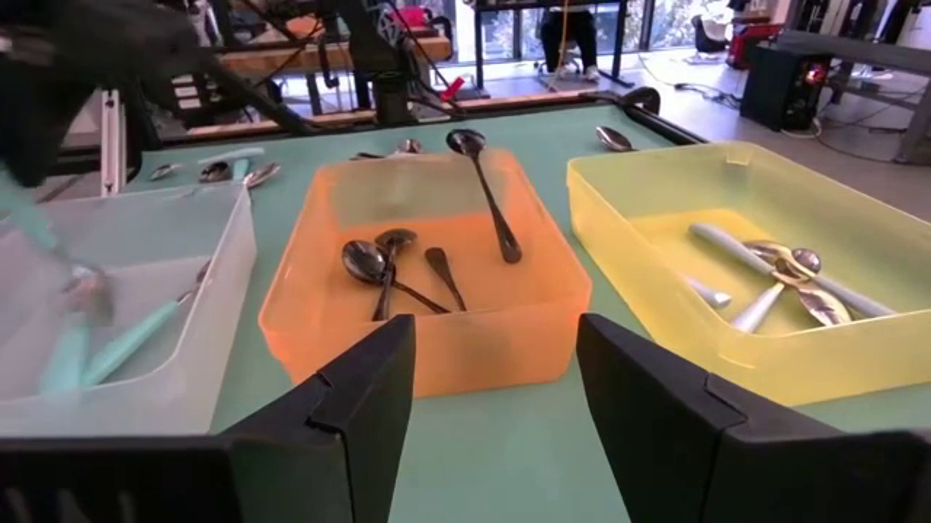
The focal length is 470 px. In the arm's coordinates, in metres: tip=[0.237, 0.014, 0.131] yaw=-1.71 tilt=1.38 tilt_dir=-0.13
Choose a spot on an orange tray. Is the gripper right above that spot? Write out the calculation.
Orange tray: pixel (422, 276)
Where the gripper would land: below the image
Gap right in the image: about -0.056 m
Gap up in the image: about 0.262 m
Image right, in the arm's axes = (cos(yaw), sin(yaw)) = (cos(-1.71), sin(-1.71)) = (-0.139, -0.990)
Image up, in the arm's axes = (-sin(yaw), cos(yaw)) = (0.990, -0.139)
Move = gap right * image right + gap up * image up = -0.056 * (-0.139, -0.990) + 0.262 * (0.990, -0.139) = (0.267, 0.019) m
New position = tip + move = (0.237, 0.014) + (0.267, 0.019) = (0.504, 0.033) m
Distance to move = sqrt(0.267^2 + 0.019^2) = 0.268 m
Lined up (within 0.02 m)? 0.268 >= 0.02, so no
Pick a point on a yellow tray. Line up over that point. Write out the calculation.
Yellow tray: pixel (757, 269)
Where the gripper would land: below the image
Gap right in the image: about 0.222 m
Gap up in the image: about 0.242 m
Image right, in the arm's axes = (cos(yaw), sin(yaw)) = (cos(-1.71), sin(-1.71)) = (-0.139, -0.990)
Image up, in the arm's axes = (-sin(yaw), cos(yaw)) = (0.990, -0.139)
Move = gap right * image right + gap up * image up = 0.222 * (-0.139, -0.990) + 0.242 * (0.990, -0.139) = (0.209, -0.253) m
New position = tip + move = (0.237, 0.014) + (0.209, -0.253) = (0.446, -0.239) m
Distance to move = sqrt(0.209^2 + (-0.253)^2) = 0.328 m
Lined up before moving (within 0.02 m)? 0.328 >= 0.02, so no
